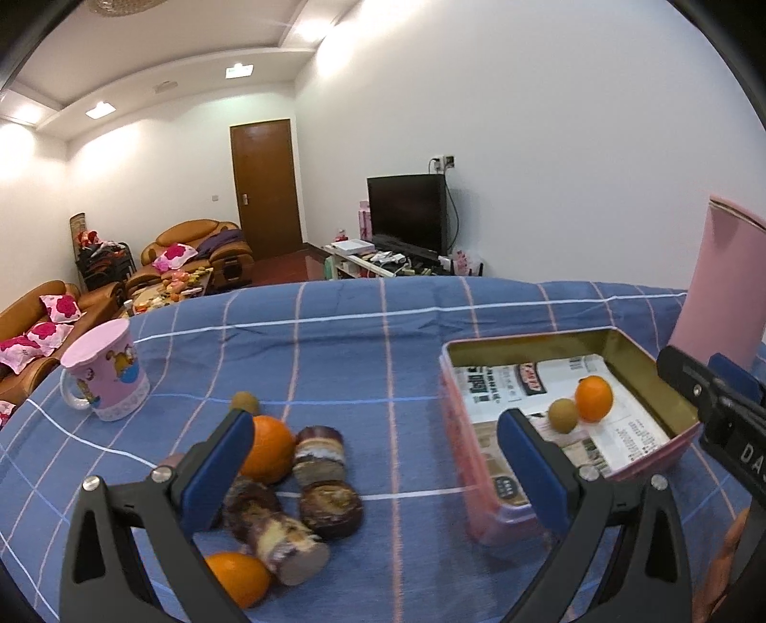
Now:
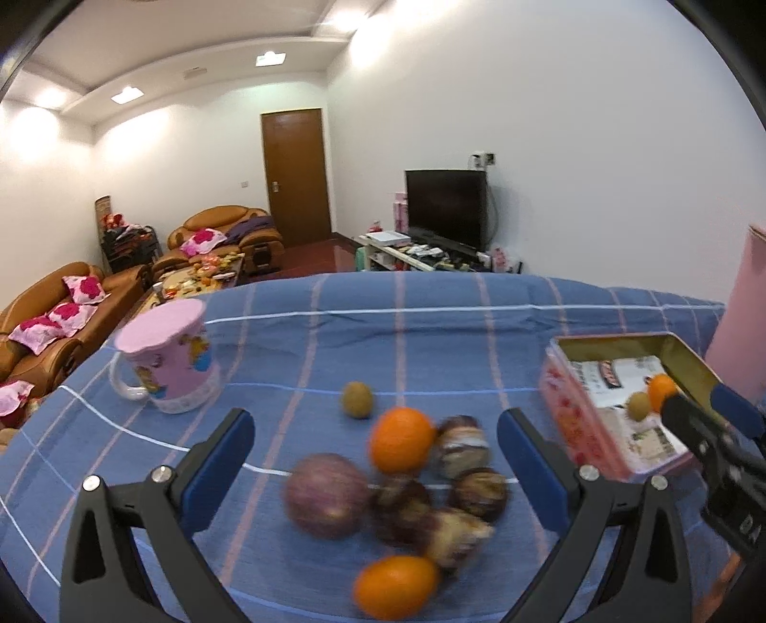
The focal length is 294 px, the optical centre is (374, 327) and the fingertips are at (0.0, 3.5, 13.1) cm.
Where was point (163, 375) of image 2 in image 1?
[96, 387]
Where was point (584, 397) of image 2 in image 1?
[462, 409]
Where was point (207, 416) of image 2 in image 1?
[130, 423]
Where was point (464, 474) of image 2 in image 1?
[314, 485]
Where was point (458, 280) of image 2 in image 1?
[367, 287]
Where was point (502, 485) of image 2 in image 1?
[350, 501]
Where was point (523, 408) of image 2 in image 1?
[409, 419]
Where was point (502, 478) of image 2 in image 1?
[353, 494]
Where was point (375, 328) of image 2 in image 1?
[274, 339]
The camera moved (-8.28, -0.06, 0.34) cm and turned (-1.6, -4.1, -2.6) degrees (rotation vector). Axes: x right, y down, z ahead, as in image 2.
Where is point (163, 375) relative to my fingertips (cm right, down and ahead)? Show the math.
Match in image 1: (96, 387)
Lens distortion: too large to triangulate
Estimated depth ~ 20.8 cm
Right of the camera ~ -18.6 cm
Down from the camera ~ 4.2 cm
Offset = (right, down, depth) - fingertips = (-18.6, 4.2, 20.8) - (0.0, 3.5, 13.1) = (-18.6, 0.7, 7.7) cm
Between the fingers? no
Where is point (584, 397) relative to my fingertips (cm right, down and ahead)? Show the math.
Match in image 1: (462, 409)
Lens distortion: too large to triangulate
Estimated depth ~ 15.9 cm
Right of the camera ~ 14.4 cm
Down from the camera ~ 4.7 cm
Offset = (right, down, depth) - fingertips = (14.4, 4.7, 15.9) - (0.0, 3.5, 13.1) = (14.4, 1.2, 2.8) cm
Between the fingers? no
